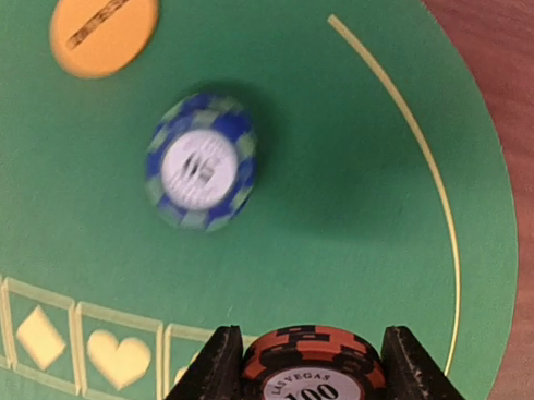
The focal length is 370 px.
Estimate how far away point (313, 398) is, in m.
0.074
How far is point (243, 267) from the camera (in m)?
0.149
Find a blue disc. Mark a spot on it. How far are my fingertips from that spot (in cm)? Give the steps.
Where the fingertips would meet: at (312, 348), depth ≈ 9.2 cm
Blue disc: at (199, 160), depth ≈ 12.8 cm
Ahead = object depth − fingertip depth = 12.8 − 9.2 = 3.6 cm
Right of the fingertips ≈ -3.9 cm
Down from the fingertips ≈ -5.1 cm
Straight-line distance = √(ahead² + right² + down²) = √(3.6² + (-3.9)² + (-5.1)²) = 7.4 cm
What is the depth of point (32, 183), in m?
0.135
